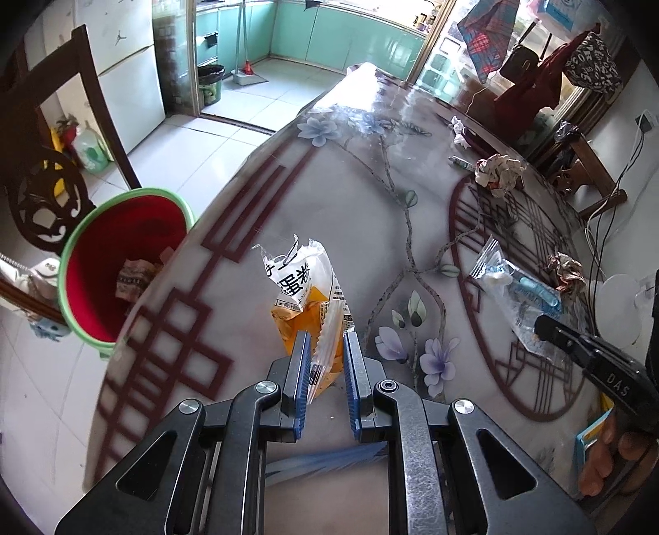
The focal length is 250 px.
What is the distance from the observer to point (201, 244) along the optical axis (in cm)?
20.2

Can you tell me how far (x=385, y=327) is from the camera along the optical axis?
20.7cm

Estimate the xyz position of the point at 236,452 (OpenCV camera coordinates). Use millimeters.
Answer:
(-22, 45, 48)

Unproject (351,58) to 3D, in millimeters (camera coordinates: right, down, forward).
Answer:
(252, -2055, 1801)

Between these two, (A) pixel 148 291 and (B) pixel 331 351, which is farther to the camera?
(A) pixel 148 291

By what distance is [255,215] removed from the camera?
0.739 feet

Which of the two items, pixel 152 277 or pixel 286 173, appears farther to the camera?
pixel 152 277

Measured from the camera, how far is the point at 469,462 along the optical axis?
0.133ft

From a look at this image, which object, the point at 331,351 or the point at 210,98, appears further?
the point at 210,98

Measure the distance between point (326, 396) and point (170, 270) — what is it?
6.50 inches

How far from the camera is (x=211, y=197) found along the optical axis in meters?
1.09

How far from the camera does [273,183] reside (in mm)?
245

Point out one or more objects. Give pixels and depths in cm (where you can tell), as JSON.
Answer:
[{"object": "carved dark wooden chair", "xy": [36, 197]}, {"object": "orange-and-white snack wrapper", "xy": [307, 288], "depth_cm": 13.4}, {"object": "red bin", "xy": [120, 264], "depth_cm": 35.5}]

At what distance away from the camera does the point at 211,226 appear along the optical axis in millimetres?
211

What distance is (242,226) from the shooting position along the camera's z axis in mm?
218

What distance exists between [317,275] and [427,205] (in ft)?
0.68

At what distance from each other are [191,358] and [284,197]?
17.0 cm
